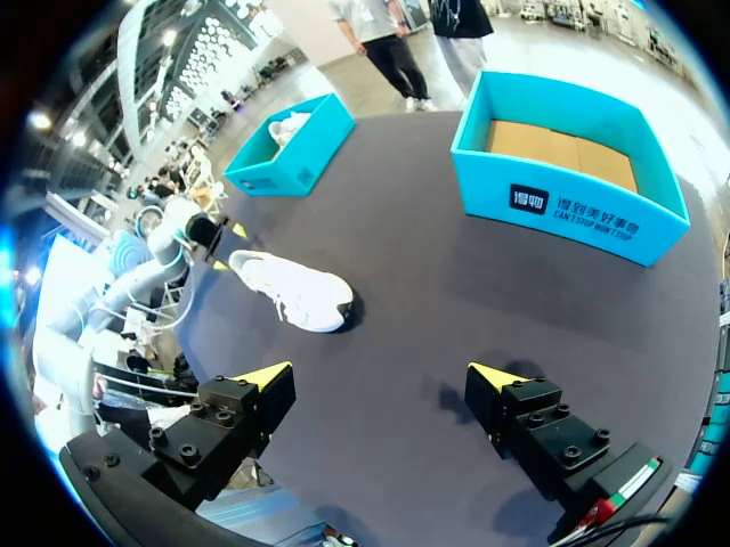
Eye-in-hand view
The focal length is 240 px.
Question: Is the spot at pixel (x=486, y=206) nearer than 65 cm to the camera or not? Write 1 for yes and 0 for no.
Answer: 1

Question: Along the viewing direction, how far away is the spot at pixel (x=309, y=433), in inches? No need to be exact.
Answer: 14 in.

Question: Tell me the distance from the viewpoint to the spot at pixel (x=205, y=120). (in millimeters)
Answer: 4706 mm.

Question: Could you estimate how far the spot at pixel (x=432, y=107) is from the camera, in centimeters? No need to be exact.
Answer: 175 cm.

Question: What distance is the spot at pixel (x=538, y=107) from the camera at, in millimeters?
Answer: 321 mm.

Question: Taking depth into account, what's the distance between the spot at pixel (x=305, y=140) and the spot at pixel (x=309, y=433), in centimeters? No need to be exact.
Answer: 65 cm.

